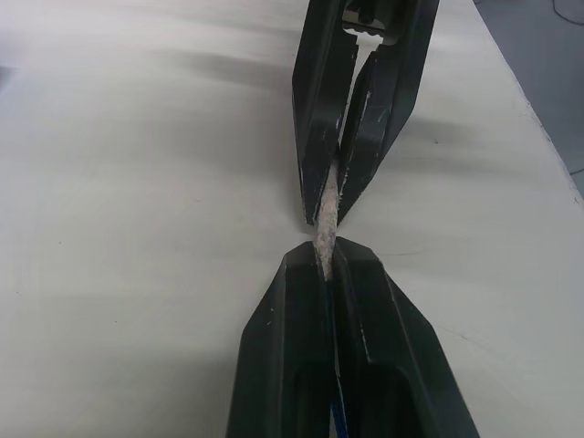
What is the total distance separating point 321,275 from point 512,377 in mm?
55

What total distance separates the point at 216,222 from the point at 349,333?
0.176 ft

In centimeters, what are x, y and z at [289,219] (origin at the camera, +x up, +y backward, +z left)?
(0.0, -10.5, 0.1)

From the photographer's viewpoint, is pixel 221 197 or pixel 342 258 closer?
pixel 342 258

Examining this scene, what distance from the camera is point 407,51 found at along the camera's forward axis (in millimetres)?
92

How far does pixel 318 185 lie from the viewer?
0.309ft

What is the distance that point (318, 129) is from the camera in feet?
0.296

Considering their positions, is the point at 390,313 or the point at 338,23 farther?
the point at 338,23

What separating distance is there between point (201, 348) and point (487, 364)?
0.068m

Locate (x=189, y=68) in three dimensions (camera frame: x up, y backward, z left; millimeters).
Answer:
(58, -139, 40)

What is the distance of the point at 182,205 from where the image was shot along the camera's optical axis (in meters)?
0.104

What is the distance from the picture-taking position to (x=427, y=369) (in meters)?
0.058

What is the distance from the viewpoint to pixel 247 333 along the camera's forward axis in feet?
0.217

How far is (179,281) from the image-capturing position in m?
0.091

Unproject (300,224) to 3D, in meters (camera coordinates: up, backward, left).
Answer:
(-0.002, -0.104, -0.002)

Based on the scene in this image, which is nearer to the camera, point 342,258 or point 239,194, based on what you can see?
point 342,258

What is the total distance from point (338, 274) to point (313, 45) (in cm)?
5.8

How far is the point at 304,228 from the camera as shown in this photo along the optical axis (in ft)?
0.340

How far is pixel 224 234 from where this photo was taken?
0.329ft

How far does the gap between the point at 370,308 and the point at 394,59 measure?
0.064 meters

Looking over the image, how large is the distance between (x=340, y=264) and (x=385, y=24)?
0.070 meters
